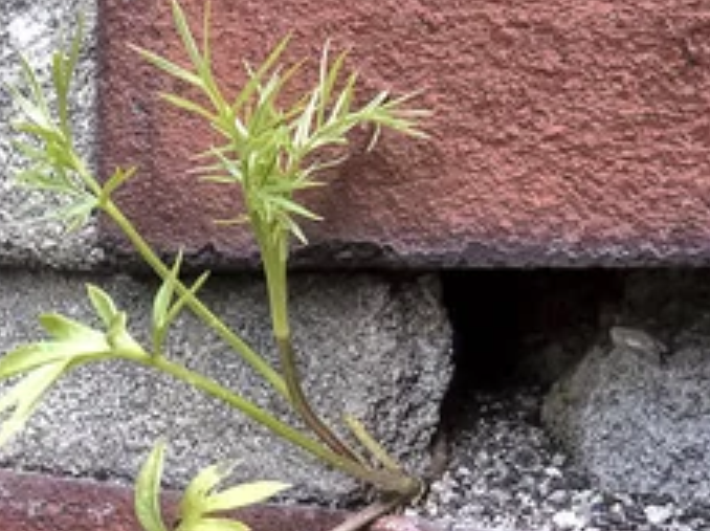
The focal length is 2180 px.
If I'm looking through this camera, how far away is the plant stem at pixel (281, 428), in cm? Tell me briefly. Estimated at 12.1 centimeters.
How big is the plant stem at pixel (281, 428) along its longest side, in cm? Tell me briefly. 1.8 centimeters, roughly.
